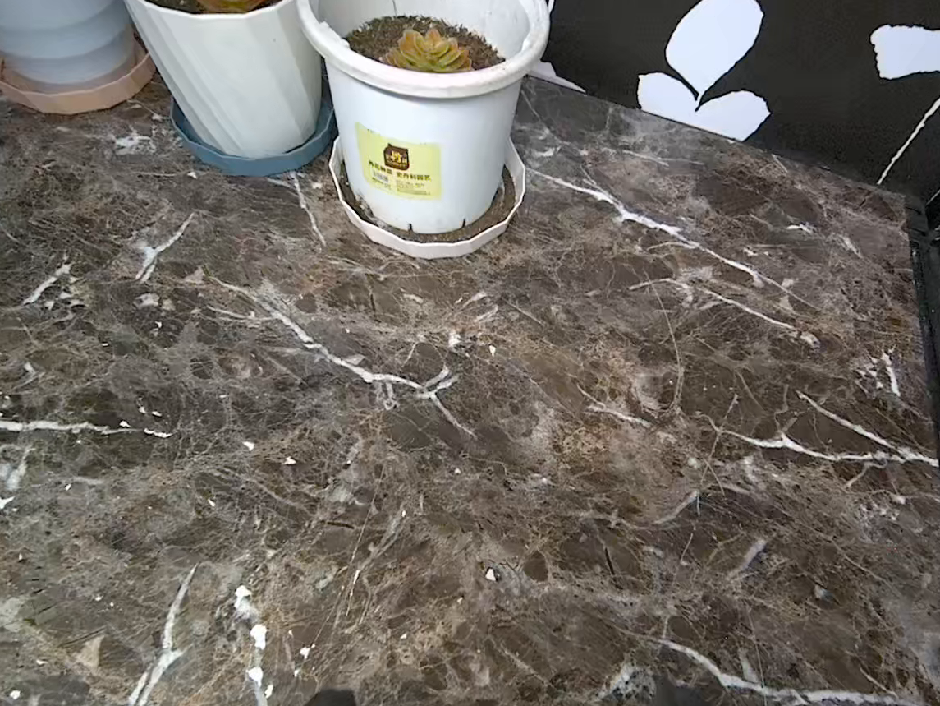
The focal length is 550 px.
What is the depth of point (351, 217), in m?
0.45
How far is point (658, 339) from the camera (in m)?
0.45
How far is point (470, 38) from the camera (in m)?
0.44
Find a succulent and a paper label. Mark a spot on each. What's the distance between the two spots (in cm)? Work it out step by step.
Succulent: pixel (431, 52), depth ≈ 39.1 cm
Paper label: pixel (398, 164), depth ≈ 40.1 cm
Gap in the image plane ≈ 7.5 cm
Depth gap = 40.1 − 39.1 = 1.0 cm
Straight-line distance = √(gap in the image plane² + depth gap²) = √(7.5² + 1.0²) = 7.6 cm
